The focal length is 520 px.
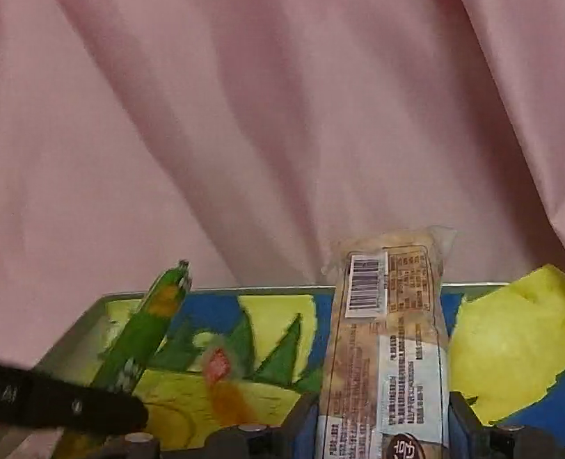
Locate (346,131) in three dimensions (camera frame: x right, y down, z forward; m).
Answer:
(0.040, -0.063, 0.332)

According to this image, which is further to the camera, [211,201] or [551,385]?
[211,201]

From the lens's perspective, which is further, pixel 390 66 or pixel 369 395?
pixel 390 66

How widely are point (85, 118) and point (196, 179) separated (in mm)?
195

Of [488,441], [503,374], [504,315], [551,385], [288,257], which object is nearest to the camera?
[488,441]

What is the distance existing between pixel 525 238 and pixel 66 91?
1.403 ft

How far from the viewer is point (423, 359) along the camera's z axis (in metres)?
0.132

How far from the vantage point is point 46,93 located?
46.9 centimetres

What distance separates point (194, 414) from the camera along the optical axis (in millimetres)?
295

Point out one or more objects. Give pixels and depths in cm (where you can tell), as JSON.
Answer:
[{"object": "pink curtain", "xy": [376, 45], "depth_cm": 32.6}, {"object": "clear-wrapped pastry bar", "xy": [386, 393]}]

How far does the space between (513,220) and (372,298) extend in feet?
0.679

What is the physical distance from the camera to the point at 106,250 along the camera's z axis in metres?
0.451

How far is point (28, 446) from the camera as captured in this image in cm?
27.6

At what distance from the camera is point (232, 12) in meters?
0.315

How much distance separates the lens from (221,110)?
32.3cm

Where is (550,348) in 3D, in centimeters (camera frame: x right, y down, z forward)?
(14.7, 6.5, 25.5)

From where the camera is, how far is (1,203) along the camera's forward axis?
1.569 feet

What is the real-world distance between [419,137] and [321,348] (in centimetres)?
15.0
